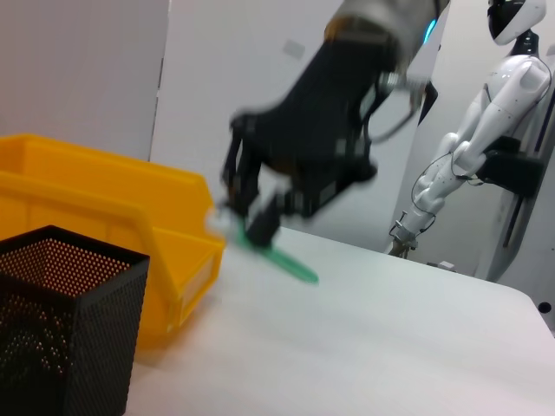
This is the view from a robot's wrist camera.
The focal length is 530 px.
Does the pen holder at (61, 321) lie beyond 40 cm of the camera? No.
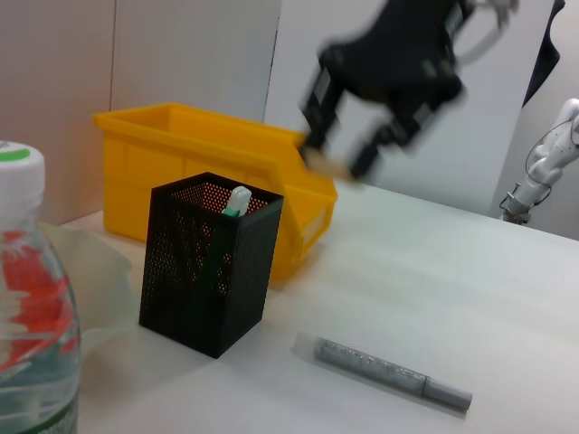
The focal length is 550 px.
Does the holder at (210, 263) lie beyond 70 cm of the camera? No.
